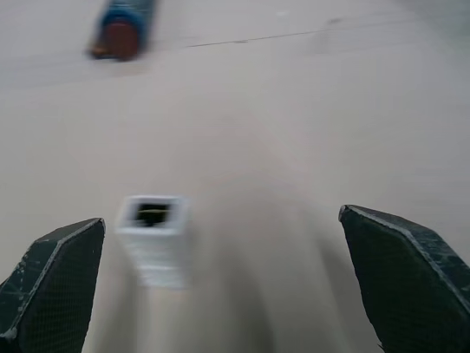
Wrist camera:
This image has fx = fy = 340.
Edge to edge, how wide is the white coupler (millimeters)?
20 mm
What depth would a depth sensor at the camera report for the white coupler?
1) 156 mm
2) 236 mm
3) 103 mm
3
